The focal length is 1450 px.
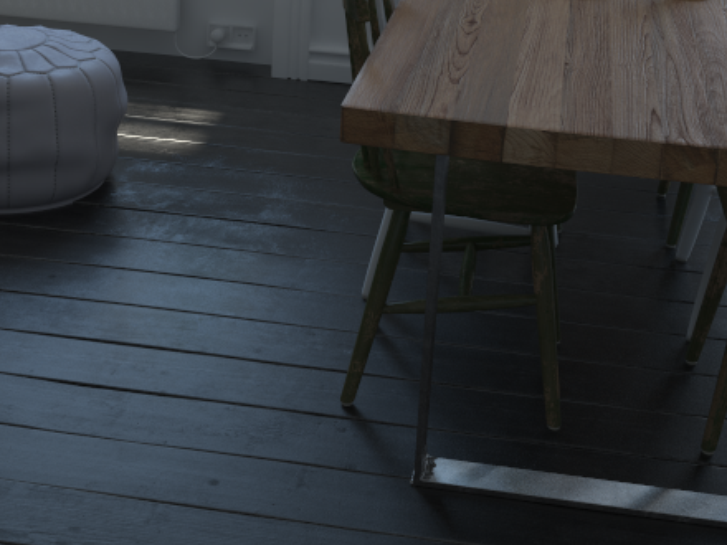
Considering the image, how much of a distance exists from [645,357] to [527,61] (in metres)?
0.83

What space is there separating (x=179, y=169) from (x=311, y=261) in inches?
27.0

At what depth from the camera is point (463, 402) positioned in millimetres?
2950

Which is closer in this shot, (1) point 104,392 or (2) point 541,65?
(2) point 541,65

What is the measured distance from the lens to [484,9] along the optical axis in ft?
9.67

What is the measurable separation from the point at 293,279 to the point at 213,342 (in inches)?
14.1

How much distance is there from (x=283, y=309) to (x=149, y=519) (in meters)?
0.82

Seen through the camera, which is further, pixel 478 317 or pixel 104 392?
pixel 478 317

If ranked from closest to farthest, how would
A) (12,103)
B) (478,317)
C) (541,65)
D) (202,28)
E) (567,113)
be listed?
(567,113), (541,65), (478,317), (12,103), (202,28)

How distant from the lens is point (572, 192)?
2784mm

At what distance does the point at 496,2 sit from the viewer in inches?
118

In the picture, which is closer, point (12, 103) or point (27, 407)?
point (27, 407)

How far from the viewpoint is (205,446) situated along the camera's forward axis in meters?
2.76

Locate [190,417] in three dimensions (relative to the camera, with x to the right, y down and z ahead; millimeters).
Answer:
(-326, 266, 2846)

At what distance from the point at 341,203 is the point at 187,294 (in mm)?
673

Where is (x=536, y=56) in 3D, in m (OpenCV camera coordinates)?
(0.32, -0.39, 2.65)

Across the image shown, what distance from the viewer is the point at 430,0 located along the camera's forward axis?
2978mm

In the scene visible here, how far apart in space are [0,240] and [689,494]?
1740 mm

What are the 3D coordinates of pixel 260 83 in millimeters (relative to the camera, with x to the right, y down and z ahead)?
(-340, -616, 4764)

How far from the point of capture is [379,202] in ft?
12.7

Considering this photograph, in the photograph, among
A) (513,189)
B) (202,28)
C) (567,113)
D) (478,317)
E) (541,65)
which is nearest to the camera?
(567,113)

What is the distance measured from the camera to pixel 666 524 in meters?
2.61

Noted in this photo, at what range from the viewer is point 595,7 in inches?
119
